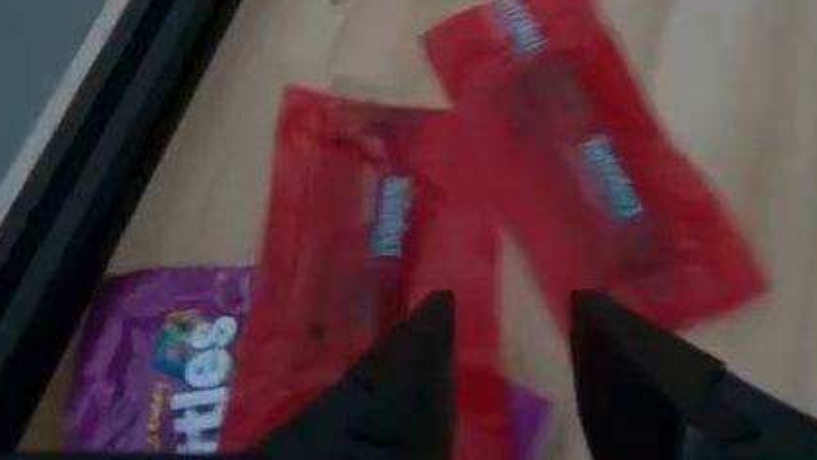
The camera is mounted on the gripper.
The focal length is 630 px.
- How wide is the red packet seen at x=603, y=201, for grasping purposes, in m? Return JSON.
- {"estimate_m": 0.055}
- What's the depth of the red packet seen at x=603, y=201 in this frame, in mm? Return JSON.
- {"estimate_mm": 173}
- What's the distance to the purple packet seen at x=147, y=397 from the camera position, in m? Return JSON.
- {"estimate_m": 0.151}
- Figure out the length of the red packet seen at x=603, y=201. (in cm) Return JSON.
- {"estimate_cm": 11.2}
